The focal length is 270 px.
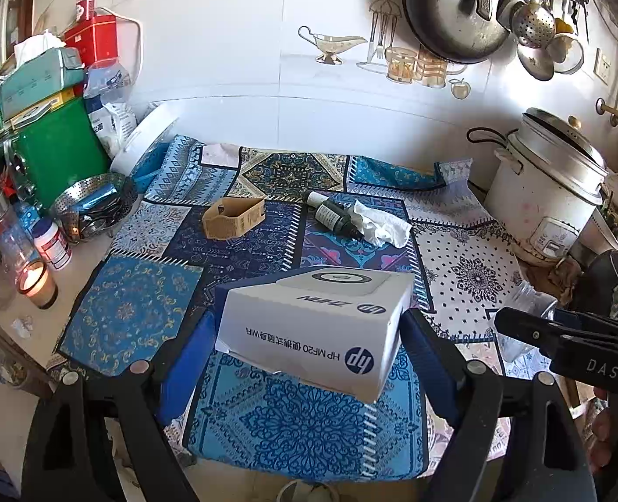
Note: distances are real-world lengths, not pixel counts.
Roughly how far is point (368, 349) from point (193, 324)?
6.6 cm

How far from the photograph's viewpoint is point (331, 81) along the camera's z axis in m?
0.461

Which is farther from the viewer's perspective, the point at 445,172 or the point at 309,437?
the point at 445,172

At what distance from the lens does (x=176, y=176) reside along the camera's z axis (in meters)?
0.510

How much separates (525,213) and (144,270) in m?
0.665

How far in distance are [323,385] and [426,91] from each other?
0.567 m

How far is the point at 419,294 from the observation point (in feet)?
1.220

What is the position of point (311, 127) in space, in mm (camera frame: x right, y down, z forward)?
(6, -263, 533)

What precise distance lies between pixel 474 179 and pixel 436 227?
0.708 feet

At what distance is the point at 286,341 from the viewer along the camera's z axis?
0.322 ft

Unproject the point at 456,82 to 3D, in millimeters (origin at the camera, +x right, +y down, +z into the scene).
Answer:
(307, -345, 416)

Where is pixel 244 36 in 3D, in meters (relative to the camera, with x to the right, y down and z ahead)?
(-0.128, -0.424, 0.398)

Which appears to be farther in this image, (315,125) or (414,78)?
(315,125)

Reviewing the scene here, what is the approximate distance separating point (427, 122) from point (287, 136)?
0.307 m

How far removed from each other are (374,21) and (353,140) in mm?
269

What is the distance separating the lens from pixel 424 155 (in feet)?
1.785

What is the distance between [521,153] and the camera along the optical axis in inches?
13.87

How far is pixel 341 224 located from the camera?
1.402ft

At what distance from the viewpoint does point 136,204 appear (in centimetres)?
47.3

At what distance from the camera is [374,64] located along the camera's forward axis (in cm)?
42.4
